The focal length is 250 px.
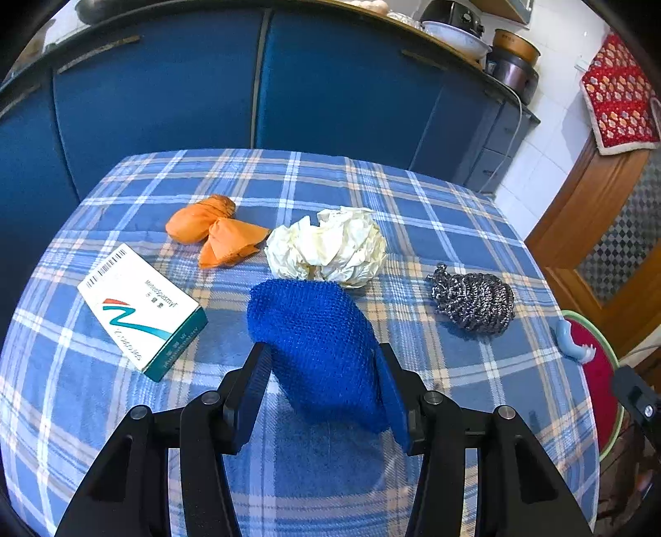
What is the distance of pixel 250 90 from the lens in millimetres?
344

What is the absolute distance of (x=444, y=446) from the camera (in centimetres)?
5.3

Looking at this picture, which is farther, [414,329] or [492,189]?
[492,189]

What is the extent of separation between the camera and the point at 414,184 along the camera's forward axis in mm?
292

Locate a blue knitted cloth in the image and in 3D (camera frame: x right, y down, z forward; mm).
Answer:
[318, 347], at (-3, 28, 109)

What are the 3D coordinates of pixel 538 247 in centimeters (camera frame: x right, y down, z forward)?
(104.5, -17.0, 92.0)

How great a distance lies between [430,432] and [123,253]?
0.639ft

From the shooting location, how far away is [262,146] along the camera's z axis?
0.45 m

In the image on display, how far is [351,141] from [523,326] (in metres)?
0.53

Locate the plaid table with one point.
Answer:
(120, 410)

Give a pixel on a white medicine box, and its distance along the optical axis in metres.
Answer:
(143,310), 0.114 metres

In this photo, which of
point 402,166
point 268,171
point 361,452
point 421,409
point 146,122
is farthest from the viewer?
point 402,166

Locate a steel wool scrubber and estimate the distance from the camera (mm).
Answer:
(475,302), 143 mm

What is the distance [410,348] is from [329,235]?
8.6 centimetres

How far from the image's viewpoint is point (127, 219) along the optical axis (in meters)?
0.18

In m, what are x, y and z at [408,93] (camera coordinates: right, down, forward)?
(0.203, -0.458, 0.468)

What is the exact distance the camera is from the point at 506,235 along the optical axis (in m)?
0.27

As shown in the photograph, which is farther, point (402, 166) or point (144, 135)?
point (402, 166)

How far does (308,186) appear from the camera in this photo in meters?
0.24

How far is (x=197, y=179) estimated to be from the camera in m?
0.23

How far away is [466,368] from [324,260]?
119mm
